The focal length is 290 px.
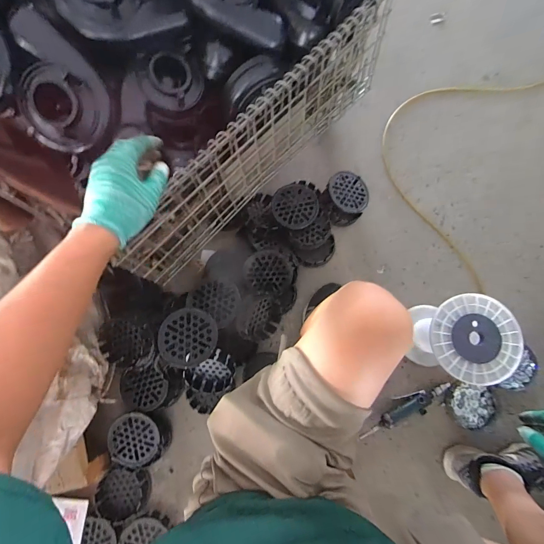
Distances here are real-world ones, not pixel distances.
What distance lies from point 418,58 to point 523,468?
4.381 ft

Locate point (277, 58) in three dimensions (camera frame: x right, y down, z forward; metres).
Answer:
(0.010, -0.405, 0.557)

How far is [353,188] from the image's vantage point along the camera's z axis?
2.836ft

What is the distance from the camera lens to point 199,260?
2.925 feet

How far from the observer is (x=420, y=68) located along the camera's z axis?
43.50 inches

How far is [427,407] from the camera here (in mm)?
796

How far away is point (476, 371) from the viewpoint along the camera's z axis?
62.6 cm

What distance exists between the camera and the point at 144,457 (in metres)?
0.758

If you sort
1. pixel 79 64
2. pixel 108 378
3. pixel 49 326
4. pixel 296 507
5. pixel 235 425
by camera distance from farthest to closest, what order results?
pixel 108 378 → pixel 79 64 → pixel 235 425 → pixel 296 507 → pixel 49 326

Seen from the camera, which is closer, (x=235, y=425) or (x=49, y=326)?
(x=49, y=326)

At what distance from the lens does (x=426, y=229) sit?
90.0cm

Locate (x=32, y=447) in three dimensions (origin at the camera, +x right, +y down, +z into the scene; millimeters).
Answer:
(-458, 335, 562)

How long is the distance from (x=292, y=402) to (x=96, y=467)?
696 millimetres

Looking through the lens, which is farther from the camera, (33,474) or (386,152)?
(386,152)

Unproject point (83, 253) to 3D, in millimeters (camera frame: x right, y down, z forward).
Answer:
(-205, -20, 318)

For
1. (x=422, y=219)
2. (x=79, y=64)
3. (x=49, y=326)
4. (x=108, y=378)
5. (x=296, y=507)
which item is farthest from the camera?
(x=422, y=219)

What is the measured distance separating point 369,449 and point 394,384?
184 millimetres

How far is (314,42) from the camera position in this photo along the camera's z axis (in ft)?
1.856

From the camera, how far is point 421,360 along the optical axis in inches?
32.64

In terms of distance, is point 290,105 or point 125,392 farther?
point 125,392

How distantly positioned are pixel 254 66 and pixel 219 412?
0.614 meters

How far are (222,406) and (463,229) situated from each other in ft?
2.844

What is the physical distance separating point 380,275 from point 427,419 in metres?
0.409
